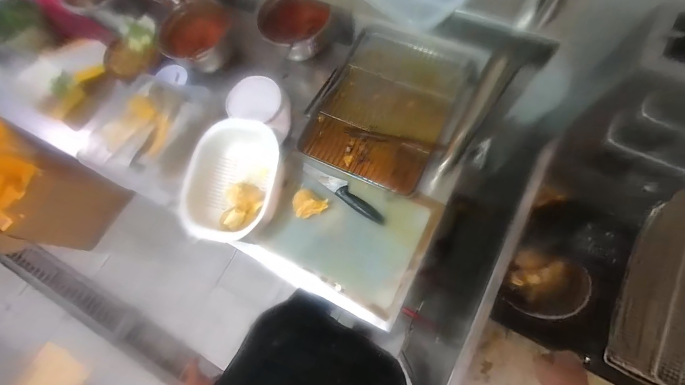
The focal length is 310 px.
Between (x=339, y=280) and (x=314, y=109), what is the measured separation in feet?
1.340

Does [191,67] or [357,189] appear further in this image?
[191,67]

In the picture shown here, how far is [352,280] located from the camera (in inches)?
25.63

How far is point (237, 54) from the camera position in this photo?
2.715ft

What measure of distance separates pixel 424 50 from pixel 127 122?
72.8 cm

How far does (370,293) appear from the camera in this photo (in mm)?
638

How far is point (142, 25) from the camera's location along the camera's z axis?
893mm

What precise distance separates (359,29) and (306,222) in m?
0.532

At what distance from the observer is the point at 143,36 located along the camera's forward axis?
901 mm

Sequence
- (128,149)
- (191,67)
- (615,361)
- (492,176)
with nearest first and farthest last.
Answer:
(615,361) < (128,149) < (191,67) < (492,176)

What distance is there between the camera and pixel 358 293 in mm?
641

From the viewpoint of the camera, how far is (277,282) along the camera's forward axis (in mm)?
1581

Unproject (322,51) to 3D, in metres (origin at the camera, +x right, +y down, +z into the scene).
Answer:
(-0.052, -0.372, 0.821)

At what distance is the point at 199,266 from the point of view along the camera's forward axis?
1776 mm

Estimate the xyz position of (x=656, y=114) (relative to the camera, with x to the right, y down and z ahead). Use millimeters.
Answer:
(492, -123, 488)

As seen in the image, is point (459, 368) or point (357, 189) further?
point (357, 189)

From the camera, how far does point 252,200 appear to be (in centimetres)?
66.6

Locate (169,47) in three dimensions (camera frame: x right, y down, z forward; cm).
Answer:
(-46.6, -38.9, 83.5)

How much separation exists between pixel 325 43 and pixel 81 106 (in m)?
0.712

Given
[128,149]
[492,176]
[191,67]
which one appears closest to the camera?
[128,149]

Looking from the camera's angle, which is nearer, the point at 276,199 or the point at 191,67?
the point at 276,199

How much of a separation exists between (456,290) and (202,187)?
3.126 ft

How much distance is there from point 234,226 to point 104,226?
1.384m
